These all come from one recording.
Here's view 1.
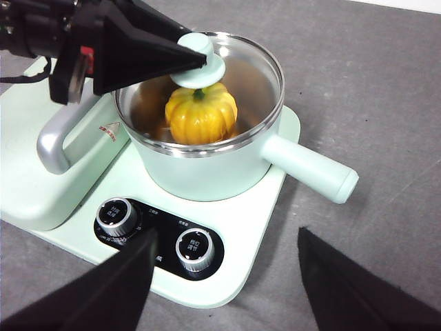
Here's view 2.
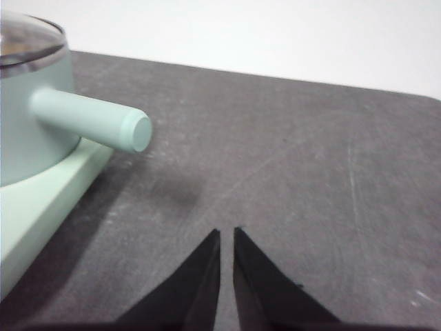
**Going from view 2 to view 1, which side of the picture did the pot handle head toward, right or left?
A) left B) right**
B

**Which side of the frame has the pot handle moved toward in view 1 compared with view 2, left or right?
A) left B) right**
B

